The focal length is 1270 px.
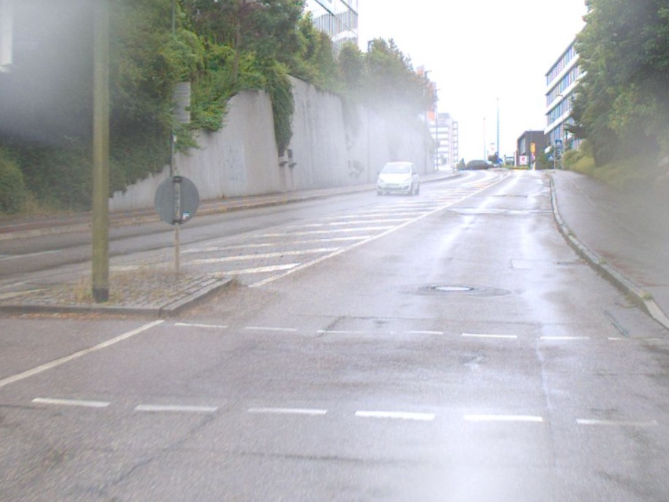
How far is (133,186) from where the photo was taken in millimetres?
40359

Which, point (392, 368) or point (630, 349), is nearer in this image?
point (392, 368)

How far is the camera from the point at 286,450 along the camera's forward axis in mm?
6993

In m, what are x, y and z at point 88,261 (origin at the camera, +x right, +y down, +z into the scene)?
(-4.00, 0.17, 20.90)

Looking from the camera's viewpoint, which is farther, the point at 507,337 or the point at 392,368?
the point at 507,337

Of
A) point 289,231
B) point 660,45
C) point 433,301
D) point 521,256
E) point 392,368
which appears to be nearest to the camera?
point 392,368

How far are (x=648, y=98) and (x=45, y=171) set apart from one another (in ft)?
73.5

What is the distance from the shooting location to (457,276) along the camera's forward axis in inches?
706

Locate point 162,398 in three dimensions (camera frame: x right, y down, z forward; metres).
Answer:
(-1.13, 0.93, 8.56)

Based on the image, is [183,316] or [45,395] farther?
[183,316]

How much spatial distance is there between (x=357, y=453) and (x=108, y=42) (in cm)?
3139

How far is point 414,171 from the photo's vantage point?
59093mm

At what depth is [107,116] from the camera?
40.5m

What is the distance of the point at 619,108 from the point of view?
57052 millimetres

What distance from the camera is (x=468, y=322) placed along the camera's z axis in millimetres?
12723

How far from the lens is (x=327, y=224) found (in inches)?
1298

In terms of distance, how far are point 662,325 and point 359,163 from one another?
60.3 meters

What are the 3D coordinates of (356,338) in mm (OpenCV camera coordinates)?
(208, 745, 11517)

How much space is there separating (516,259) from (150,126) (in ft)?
71.5

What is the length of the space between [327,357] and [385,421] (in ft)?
8.49

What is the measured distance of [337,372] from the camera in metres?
9.74

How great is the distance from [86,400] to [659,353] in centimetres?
503

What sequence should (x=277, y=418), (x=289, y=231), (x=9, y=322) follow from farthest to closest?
(x=289, y=231)
(x=9, y=322)
(x=277, y=418)
